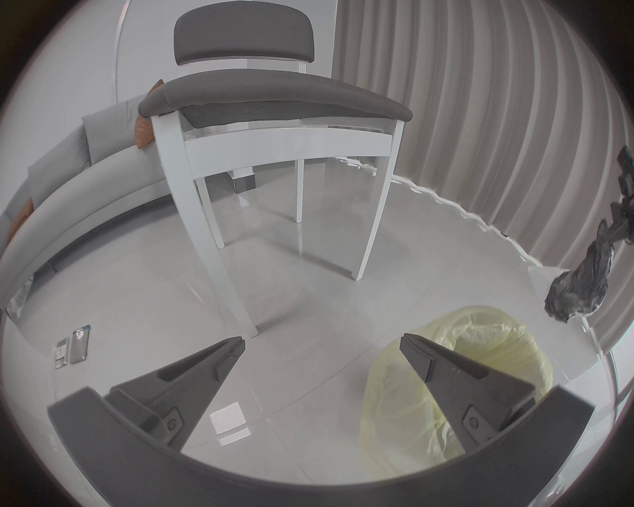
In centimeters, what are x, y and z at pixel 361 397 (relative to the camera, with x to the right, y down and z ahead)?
(8.9, 29.3, 28.2)

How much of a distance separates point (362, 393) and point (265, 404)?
7.77 inches

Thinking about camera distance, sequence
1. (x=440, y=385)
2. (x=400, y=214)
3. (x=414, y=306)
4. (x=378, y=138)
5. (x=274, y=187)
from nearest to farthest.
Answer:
1. (x=440, y=385)
2. (x=378, y=138)
3. (x=414, y=306)
4. (x=400, y=214)
5. (x=274, y=187)

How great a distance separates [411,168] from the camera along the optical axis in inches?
49.54

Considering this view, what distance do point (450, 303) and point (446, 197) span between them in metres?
1.019

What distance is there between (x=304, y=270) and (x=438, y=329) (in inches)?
16.46

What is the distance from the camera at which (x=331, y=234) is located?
67.9 cm

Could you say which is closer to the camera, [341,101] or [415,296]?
[341,101]

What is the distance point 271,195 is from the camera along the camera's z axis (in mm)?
927

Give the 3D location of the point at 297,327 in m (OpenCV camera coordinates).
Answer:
(-0.051, 0.176, 0.395)

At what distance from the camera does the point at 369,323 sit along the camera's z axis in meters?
0.409

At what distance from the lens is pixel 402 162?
126.7cm

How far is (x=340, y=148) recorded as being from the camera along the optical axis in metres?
0.215

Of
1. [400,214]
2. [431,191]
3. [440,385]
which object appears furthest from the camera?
[431,191]

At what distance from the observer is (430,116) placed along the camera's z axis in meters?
0.910

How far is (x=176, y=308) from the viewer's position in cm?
38.8

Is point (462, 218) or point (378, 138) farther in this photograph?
point (462, 218)

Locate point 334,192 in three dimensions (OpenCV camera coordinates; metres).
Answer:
(0.103, -0.383, 1.012)

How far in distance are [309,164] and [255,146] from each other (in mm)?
1546

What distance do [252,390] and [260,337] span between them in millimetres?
122

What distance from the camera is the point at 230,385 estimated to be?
0.280 m

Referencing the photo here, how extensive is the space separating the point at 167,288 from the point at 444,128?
1.776 meters

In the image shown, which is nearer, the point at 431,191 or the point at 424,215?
the point at 424,215
